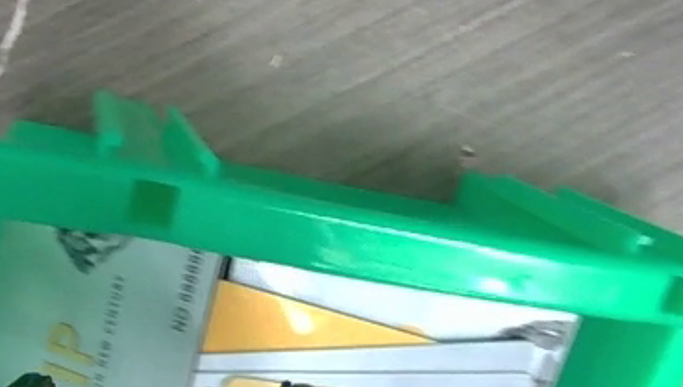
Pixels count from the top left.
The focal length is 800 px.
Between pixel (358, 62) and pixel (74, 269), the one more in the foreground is pixel (74, 269).
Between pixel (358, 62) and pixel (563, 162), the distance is 6.2 centimetres.
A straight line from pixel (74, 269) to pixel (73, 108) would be 3.9 centimetres long.
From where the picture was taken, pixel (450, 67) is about 20.6 centimetres away.
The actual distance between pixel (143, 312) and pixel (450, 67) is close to 9.5 centimetres.
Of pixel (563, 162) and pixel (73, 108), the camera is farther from pixel (563, 162).
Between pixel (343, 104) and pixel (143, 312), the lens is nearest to pixel (143, 312).
